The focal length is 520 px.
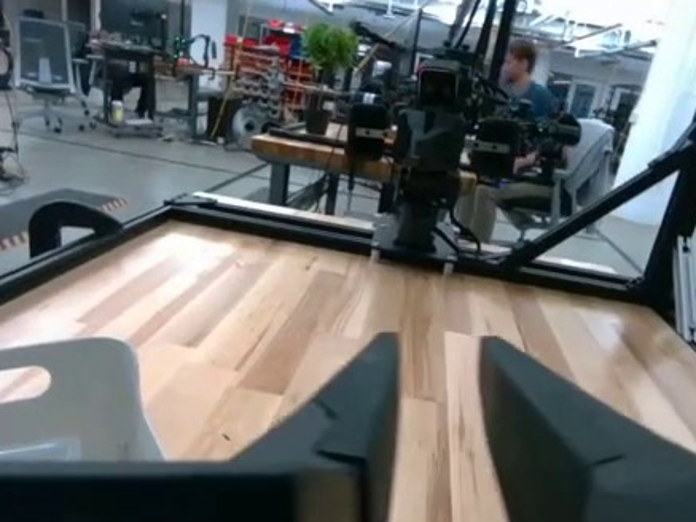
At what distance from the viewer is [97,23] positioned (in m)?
4.712

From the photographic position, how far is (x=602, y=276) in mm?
751

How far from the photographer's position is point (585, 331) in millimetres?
605

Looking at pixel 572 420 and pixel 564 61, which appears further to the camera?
pixel 564 61

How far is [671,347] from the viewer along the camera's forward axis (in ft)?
1.929

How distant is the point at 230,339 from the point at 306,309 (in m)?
0.103

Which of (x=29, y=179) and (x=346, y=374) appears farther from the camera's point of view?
(x=29, y=179)

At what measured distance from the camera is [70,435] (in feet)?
0.994

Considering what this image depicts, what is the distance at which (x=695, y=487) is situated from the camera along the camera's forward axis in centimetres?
3.8

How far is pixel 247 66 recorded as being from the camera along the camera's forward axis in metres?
4.599

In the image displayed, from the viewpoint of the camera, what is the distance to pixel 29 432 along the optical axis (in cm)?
29.7

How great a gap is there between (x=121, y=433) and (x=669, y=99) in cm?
499.1

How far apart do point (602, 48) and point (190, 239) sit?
4730 millimetres

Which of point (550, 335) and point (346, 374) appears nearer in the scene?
point (346, 374)

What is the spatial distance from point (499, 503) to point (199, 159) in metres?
4.923

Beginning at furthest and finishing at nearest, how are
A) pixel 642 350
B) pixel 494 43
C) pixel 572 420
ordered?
pixel 494 43
pixel 642 350
pixel 572 420

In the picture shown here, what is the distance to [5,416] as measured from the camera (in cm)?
29.0

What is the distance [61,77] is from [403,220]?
4.909 metres

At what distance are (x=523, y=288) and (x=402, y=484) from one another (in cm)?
45.3

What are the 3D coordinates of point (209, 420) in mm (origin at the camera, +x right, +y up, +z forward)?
(-97, -113, 372)

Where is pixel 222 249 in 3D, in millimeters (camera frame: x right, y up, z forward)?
(-167, 15, 712)

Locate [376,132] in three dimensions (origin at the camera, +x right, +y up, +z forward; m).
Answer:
(0.034, 0.147, 0.598)

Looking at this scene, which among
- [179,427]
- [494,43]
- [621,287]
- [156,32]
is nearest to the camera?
[179,427]
